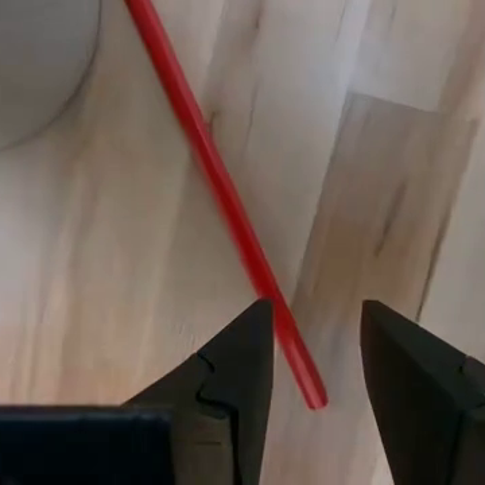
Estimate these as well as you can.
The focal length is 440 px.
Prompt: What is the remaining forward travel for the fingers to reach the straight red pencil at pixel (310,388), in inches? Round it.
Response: 1 inch

